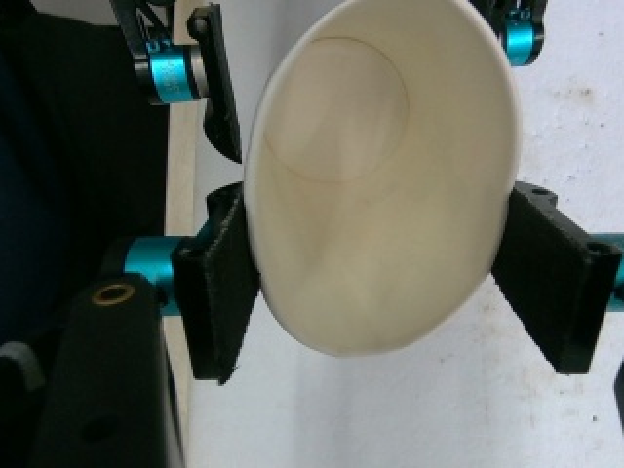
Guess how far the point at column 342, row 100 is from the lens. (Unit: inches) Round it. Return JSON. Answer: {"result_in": 5}
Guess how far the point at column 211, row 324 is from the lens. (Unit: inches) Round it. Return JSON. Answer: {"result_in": 3}
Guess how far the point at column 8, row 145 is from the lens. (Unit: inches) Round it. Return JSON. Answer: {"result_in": 10}
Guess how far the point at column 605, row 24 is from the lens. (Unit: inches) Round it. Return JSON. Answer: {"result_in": 9}
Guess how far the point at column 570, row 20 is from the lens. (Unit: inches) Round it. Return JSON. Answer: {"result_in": 9}
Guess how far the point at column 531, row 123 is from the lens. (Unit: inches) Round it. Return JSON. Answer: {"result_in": 9}
